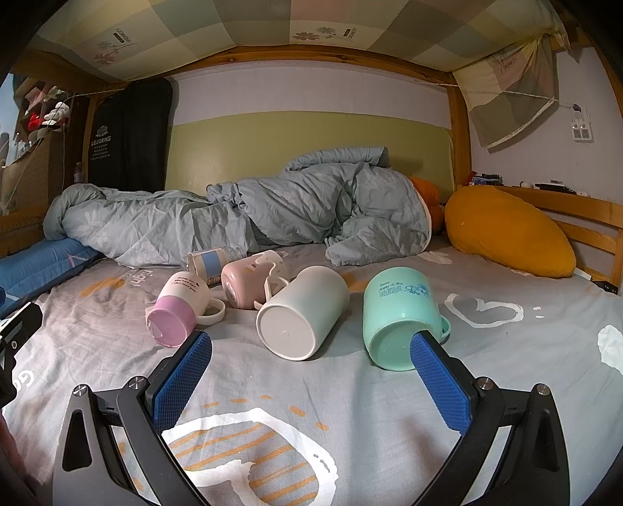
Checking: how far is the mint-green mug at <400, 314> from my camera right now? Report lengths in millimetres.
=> 202 millimetres.
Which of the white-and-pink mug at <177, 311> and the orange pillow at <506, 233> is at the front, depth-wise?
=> The white-and-pink mug.
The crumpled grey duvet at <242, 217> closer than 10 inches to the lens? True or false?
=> False.
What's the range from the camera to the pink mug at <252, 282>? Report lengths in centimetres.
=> 35.0 centimetres.
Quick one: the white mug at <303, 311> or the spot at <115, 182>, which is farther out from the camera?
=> The spot at <115, 182>.
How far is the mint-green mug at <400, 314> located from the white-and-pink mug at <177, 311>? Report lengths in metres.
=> 0.254 metres.
